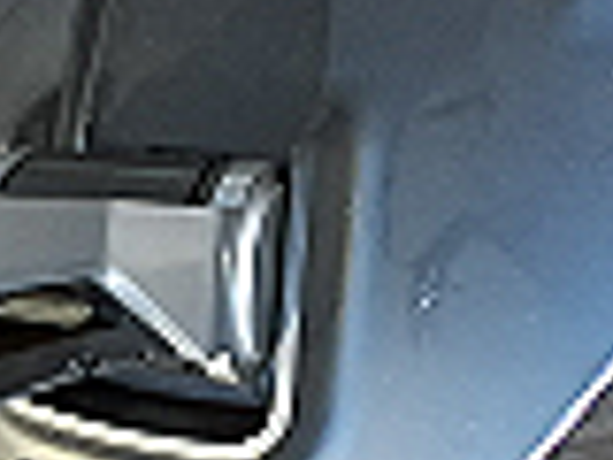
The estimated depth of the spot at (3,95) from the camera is 0.48 meters.
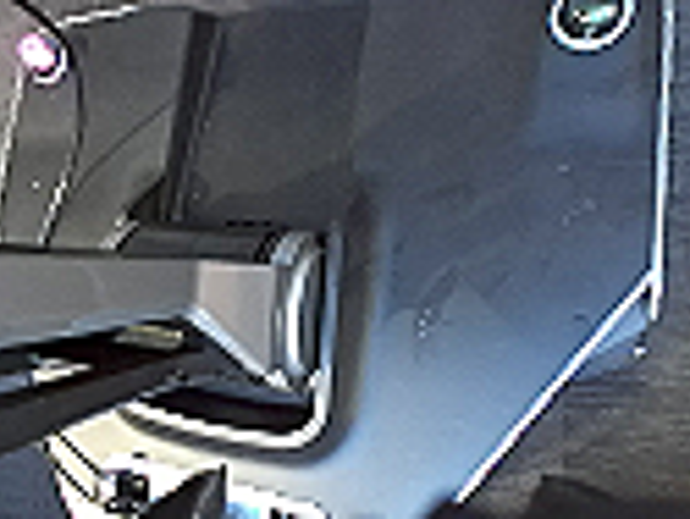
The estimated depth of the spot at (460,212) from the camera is 0.40 meters.
